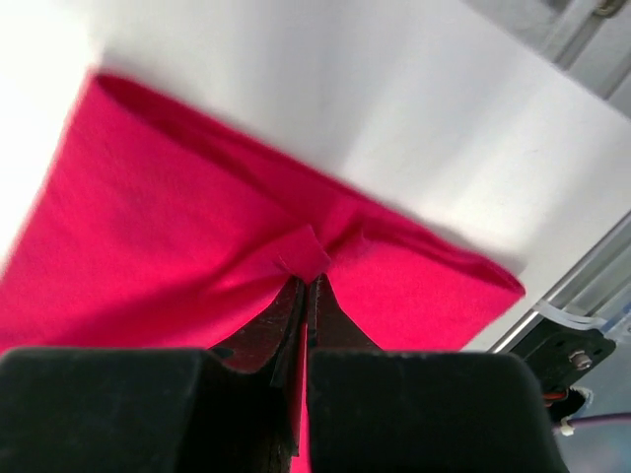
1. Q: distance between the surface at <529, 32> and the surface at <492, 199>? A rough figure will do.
6cm
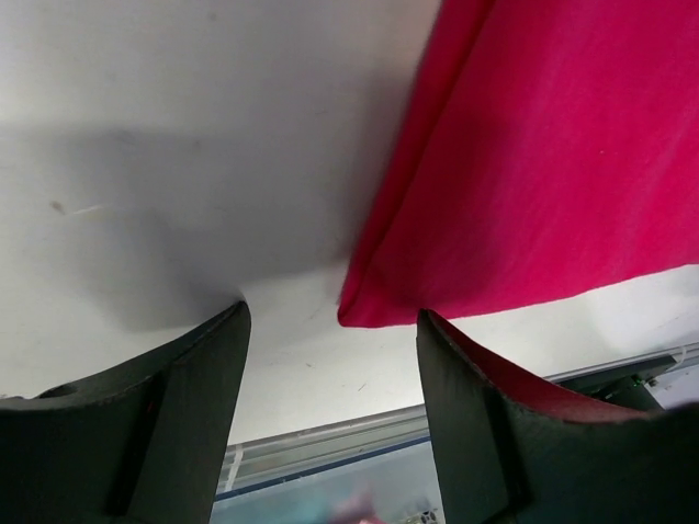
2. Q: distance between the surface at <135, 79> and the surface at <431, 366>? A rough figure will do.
10cm
